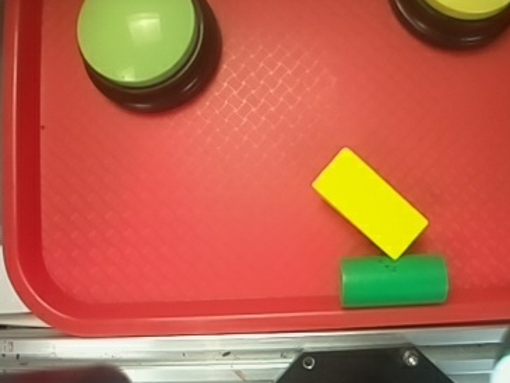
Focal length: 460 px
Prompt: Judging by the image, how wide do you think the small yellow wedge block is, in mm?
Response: 30

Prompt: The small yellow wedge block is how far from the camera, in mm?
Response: 262

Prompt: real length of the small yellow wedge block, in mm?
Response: 64

